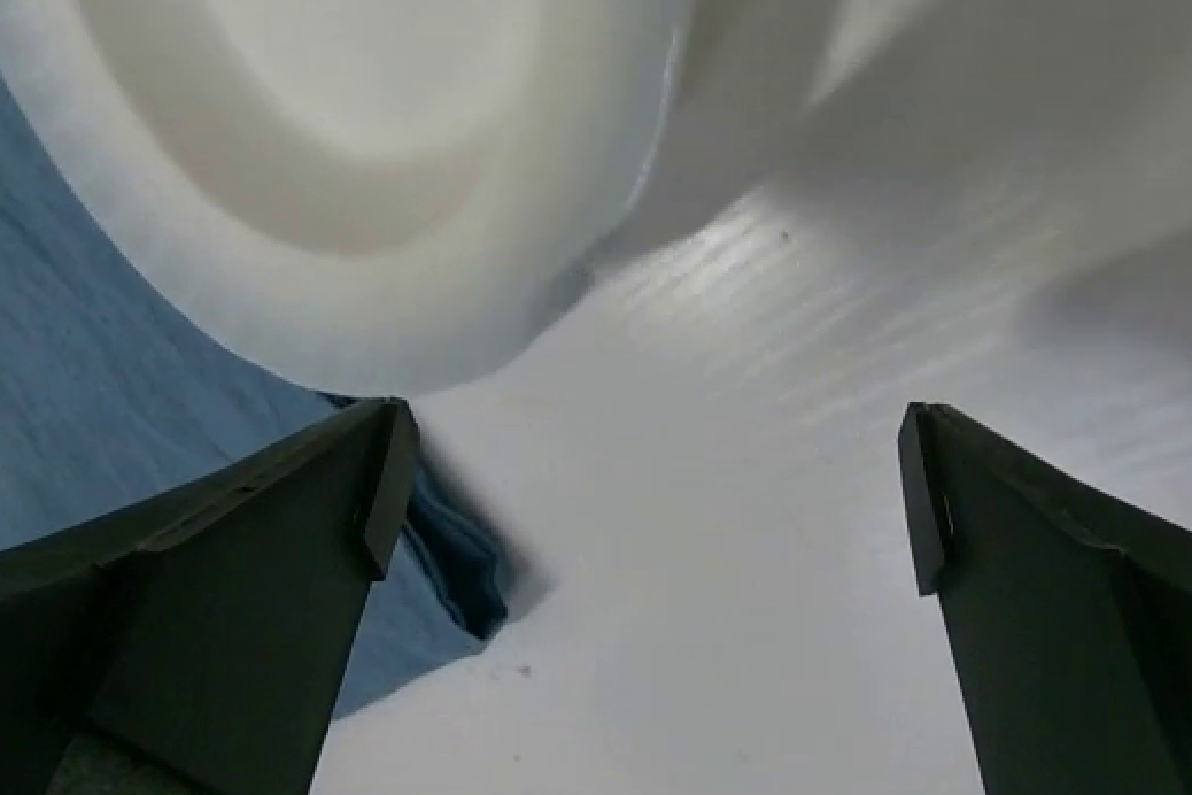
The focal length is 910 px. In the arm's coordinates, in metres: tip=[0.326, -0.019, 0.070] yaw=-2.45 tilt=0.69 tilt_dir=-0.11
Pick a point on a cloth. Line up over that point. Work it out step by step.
Cloth: pixel (83, 398)
Where the gripper would land: (784, 314)
Offset right in the picture ≈ -0.292 m
Offset up in the picture ≈ -0.093 m
Picture right, in the arm's axes = (cos(yaw), sin(yaw)) = (cos(-2.45), sin(-2.45)) = (-0.770, -0.638)
Picture up, in the arm's axes = (-sin(yaw), cos(yaw)) = (0.638, -0.770)
Move = offset right · picture right + offset up · picture up = -0.292 · (-0.770, -0.638) + (-0.093) · (0.638, -0.770) = (0.166, 0.258) m
Target = tip + move = (0.326, -0.019) + (0.166, 0.258) = (0.492, 0.239) m
Length of the move = √(0.166² + 0.258²) = 0.307 m
Lined up before the move (within 0.02 m)? 0.307 ≥ 0.02, so no
